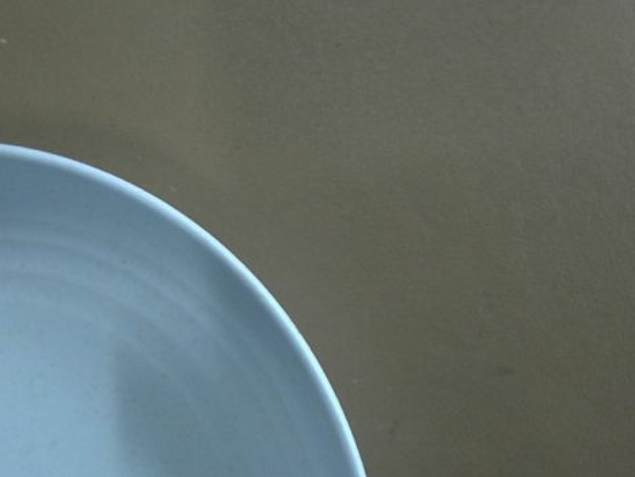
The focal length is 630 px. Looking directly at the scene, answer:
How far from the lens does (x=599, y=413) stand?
164 millimetres

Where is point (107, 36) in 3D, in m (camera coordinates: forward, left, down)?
(0.185, 0.062, -0.060)

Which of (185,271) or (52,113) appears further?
(52,113)

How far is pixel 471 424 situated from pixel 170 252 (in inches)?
3.62

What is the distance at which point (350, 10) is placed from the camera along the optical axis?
17.7 centimetres

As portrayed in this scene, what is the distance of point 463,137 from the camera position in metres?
0.17

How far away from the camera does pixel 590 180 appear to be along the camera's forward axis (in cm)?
16.7

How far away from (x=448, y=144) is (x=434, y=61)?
0.076 ft

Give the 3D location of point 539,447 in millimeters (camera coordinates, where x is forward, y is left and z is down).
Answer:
(165, -58, 55)

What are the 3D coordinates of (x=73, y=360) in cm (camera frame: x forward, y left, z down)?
(17.7, 6.9, 3.5)

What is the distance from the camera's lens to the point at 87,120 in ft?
0.60

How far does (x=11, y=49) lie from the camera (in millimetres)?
188

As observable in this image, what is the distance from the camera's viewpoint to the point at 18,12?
0.618ft

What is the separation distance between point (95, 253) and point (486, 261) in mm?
105

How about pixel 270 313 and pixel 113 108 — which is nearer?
pixel 270 313

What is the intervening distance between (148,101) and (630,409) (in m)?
0.16

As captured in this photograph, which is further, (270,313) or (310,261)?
(310,261)

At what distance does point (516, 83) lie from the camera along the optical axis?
6.71 inches

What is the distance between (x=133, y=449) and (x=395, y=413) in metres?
0.07

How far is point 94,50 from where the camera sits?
185 millimetres

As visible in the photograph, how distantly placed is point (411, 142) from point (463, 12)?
0.04 meters
